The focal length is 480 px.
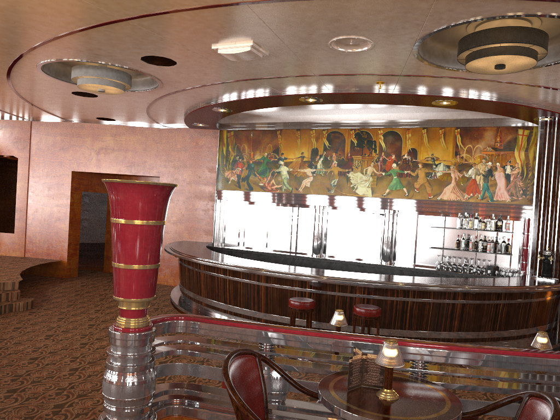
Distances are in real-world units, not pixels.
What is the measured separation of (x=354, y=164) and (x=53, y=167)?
6848mm

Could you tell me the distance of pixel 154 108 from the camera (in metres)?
8.98

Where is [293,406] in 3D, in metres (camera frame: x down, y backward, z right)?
(1.04, -2.65, 0.07)

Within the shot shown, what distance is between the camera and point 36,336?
6.50 m

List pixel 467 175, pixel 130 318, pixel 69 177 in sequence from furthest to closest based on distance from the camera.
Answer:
pixel 69 177
pixel 467 175
pixel 130 318

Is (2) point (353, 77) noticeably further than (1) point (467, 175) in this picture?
No

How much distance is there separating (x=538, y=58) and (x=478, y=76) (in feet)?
3.32

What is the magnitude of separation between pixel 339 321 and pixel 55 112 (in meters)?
8.92

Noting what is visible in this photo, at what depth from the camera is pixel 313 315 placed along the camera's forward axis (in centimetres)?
673

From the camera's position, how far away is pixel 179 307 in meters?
8.43

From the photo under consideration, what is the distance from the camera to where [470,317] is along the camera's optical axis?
664 centimetres

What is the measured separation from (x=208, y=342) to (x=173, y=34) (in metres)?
3.39

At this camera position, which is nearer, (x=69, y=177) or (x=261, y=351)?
(x=261, y=351)

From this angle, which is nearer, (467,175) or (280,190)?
(467,175)

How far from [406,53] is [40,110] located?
315 inches

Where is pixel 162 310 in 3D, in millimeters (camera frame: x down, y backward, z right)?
(1638, -8437, -2050)

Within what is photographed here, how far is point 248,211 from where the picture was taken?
35.1 ft

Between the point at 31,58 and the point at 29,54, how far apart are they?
0.56 ft

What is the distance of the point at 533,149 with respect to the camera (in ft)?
26.8

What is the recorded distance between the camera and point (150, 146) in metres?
11.1

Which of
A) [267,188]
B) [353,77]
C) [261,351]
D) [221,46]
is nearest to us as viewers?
[261,351]

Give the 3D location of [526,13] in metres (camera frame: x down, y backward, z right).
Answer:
(-1.62, -3.88, 1.98)

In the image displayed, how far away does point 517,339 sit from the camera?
7.02 metres
